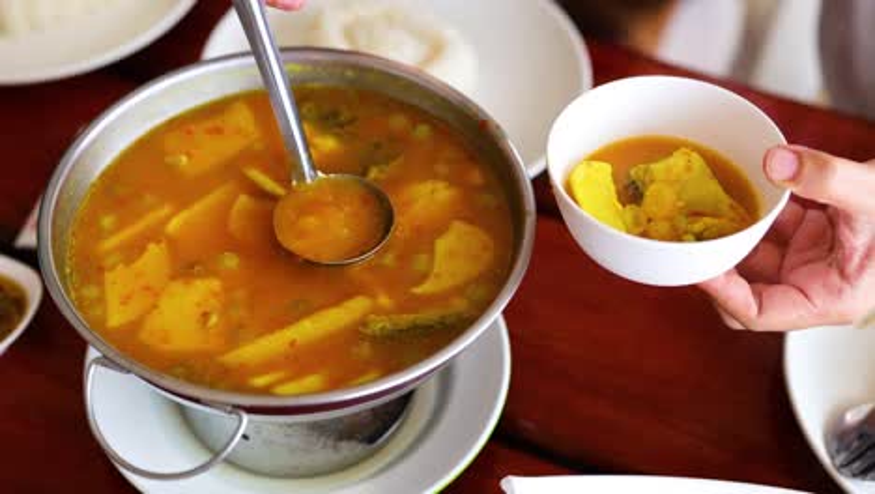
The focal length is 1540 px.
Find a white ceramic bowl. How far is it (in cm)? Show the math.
Location: (675, 120)
Edge pixels: (563, 111), (767, 229)
Size in the image = sqrt((767 - 563)**2 + (229 - 111)**2) = 236 px
Real size ~ 11.9 cm
Distance from the camera = focal length * real size / size in the image = 1540 * 11.9 / 236 = 77.7 cm
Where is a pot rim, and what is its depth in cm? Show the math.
Location: (300, 399)
Edge pixels: (42, 261), (531, 223)
Size in the image = sqrt((531 - 42)**2 + (261 - 223)**2) = 490 px
Real size ~ 22.2 cm
Distance from the camera = focal length * real size / size in the image = 1540 * 22.2 / 490 = 69.8 cm
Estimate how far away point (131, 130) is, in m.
0.831
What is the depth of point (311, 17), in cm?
108.0
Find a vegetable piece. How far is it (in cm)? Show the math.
Location: (300, 332)
Edge pixels: (225, 363), (372, 302)
Size in the image = sqrt((372 - 225)**2 + (363 - 302)**2) = 159 px
Real size ~ 7.9 cm
Distance from the camera = focal length * real size / size in the image = 1540 * 7.9 / 159 = 76.5 cm
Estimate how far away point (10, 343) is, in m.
0.842
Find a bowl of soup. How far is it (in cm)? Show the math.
Location: (223, 255)
Edge pixels: (40, 247), (533, 221)
Size in the image = sqrt((533 - 40)**2 + (247 - 221)**2) = 494 px
Real size ~ 25.5 cm
Distance from the camera = focal length * real size / size in the image = 1540 * 25.5 / 494 = 79.5 cm
